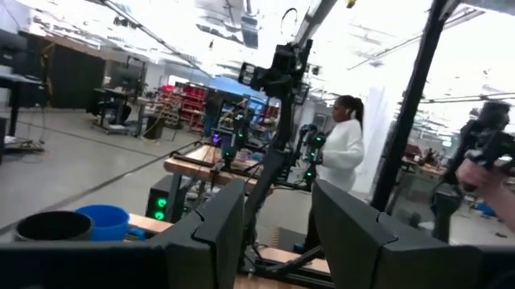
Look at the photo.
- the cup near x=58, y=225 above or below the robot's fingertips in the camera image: below
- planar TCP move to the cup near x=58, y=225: left: 27.8 cm and down: 16.0 cm
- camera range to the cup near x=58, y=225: 34.2 cm
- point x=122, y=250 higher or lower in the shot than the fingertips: lower
